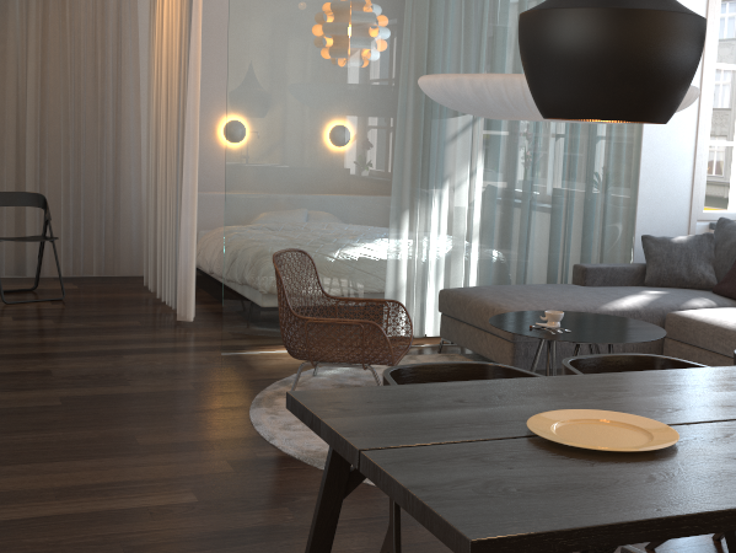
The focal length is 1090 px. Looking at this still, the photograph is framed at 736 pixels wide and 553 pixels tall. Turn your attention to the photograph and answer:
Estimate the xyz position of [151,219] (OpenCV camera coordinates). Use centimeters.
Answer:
(-165, -43, 836)

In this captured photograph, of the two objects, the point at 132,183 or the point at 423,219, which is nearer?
the point at 423,219

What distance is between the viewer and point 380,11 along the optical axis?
6.53 m

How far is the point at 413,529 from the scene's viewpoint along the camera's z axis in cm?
376

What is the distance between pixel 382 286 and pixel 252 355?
0.93m

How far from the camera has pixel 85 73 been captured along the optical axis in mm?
8790

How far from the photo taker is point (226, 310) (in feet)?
21.2

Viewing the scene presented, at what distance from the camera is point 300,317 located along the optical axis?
5314 millimetres

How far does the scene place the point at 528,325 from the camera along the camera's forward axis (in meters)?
5.16

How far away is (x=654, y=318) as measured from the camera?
618cm

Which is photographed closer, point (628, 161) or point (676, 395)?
point (676, 395)

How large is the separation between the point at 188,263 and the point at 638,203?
10.0ft

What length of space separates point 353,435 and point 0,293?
19.7ft

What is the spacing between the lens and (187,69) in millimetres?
7158

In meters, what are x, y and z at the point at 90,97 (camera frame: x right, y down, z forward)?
(-2.24, -1.44, 8.89)

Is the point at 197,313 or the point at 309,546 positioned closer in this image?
the point at 309,546

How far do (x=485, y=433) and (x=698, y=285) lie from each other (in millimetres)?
4668

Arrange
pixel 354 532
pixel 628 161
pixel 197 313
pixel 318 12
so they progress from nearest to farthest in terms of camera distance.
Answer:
1. pixel 354 532
2. pixel 318 12
3. pixel 628 161
4. pixel 197 313

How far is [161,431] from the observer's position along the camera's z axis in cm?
483

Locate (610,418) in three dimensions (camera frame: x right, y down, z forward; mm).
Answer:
(599, 352, 2667)

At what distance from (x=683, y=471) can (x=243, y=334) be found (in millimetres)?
4446

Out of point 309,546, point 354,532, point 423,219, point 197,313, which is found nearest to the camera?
point 309,546

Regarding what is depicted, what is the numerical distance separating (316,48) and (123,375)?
2194mm
